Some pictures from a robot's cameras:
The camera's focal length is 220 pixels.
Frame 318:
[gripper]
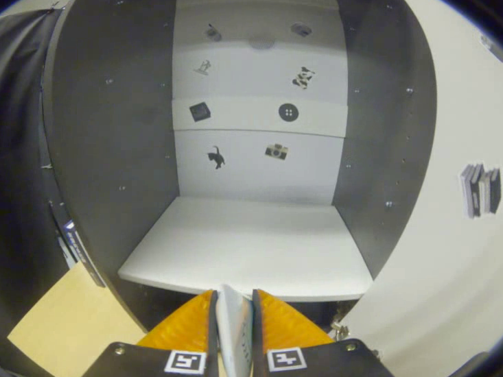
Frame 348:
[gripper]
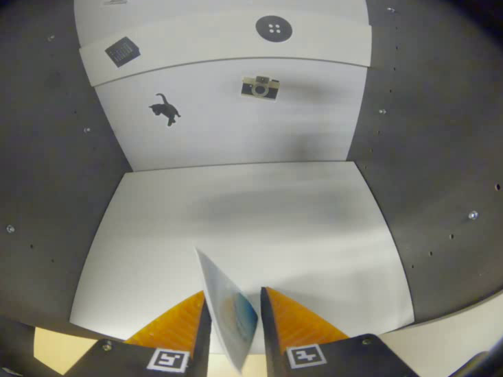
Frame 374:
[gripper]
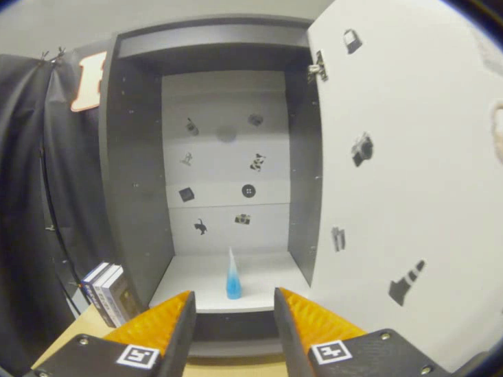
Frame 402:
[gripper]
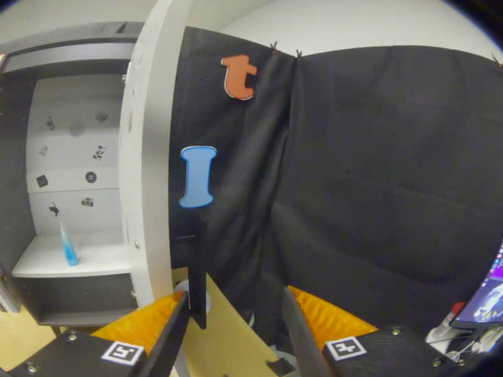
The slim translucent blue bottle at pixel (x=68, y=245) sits 16 inches from the camera.
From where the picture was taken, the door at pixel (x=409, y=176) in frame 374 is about 7 inches away.
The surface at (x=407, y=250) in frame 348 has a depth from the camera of 7 inches.
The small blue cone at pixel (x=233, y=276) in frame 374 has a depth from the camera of 17 inches.
